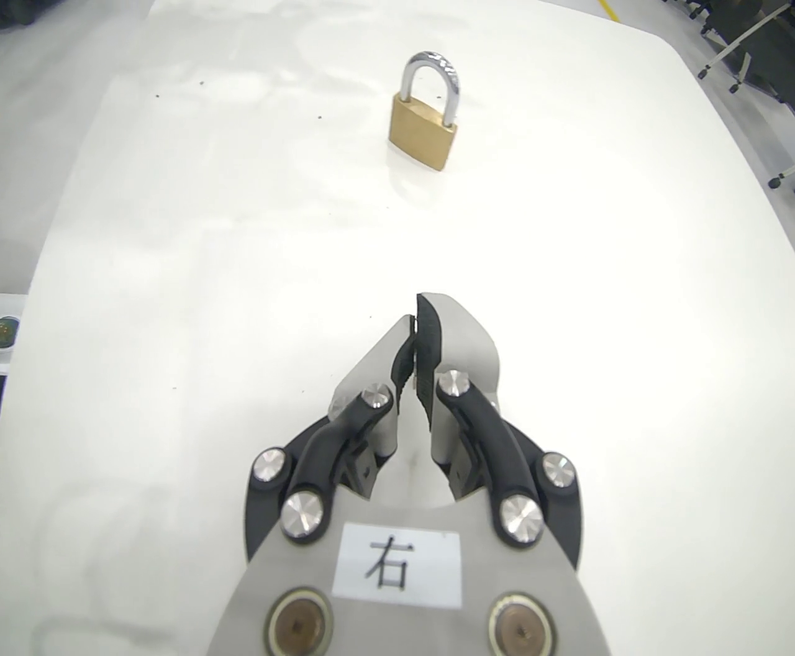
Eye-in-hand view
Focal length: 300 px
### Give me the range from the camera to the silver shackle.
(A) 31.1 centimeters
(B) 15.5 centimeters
B

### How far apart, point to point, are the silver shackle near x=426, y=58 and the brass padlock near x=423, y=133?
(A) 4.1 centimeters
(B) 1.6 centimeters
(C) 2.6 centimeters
A

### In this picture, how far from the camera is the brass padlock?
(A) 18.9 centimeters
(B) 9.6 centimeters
A

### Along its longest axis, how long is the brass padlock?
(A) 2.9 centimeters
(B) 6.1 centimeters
B

